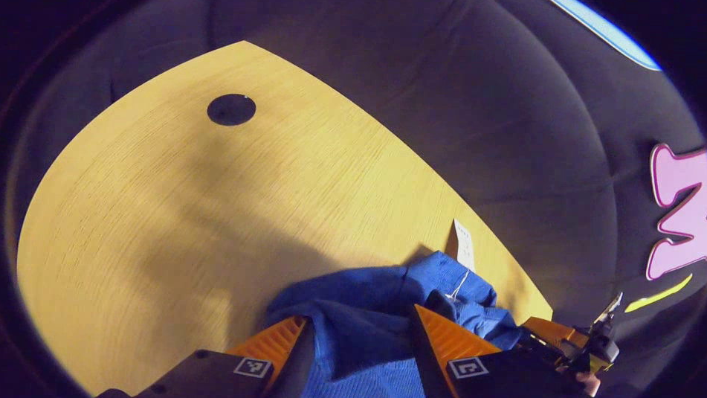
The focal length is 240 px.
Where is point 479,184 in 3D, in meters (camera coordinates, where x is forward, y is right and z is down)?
(0.338, 0.198, -0.032)

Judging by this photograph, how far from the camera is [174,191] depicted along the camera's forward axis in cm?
18.2

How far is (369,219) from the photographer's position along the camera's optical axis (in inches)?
10.68

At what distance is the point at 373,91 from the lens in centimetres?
30.7

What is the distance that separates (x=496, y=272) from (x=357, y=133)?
0.361 meters

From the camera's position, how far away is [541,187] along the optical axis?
267mm

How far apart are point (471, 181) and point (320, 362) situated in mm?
344

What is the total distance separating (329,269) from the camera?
22.3 cm

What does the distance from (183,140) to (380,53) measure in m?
0.255

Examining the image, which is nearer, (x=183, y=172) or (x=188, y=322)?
(x=188, y=322)

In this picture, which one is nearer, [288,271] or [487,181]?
[288,271]

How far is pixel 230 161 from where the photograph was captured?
0.733 feet

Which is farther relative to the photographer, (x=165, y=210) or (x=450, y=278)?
(x=450, y=278)

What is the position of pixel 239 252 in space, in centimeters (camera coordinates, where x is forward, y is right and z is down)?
(19.0, -10.3, 5.1)

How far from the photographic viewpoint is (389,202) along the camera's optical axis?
29.8 cm

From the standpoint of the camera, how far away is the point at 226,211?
0.659 feet

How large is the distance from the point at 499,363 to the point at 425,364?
0.042 meters
